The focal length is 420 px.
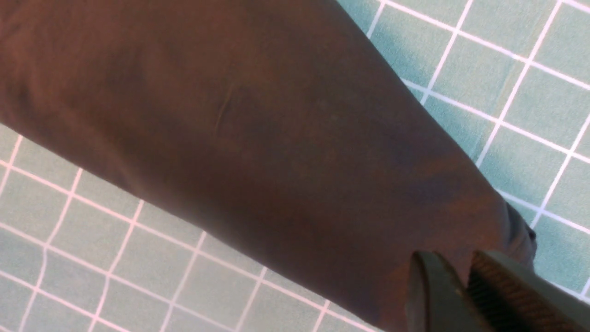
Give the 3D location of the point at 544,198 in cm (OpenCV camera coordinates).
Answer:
(14.9, 1.5, 26.0)

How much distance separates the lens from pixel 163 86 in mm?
261

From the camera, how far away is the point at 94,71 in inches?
10.27

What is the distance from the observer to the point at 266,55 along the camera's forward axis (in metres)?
0.253

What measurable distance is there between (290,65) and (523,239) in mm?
173

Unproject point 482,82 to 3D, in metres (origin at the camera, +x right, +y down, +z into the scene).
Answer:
(0.109, -0.055, 0.256)

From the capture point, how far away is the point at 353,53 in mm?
250

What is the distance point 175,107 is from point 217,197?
0.202 feet

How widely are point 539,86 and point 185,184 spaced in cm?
22.6

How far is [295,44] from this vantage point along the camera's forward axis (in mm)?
251

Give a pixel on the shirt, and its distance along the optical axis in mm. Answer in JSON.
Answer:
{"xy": [276, 139], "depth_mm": 260}

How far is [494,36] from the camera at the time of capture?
25.2 centimetres

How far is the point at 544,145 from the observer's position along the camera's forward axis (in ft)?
0.844

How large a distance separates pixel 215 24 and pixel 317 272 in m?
0.165

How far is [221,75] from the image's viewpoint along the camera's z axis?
0.842ft
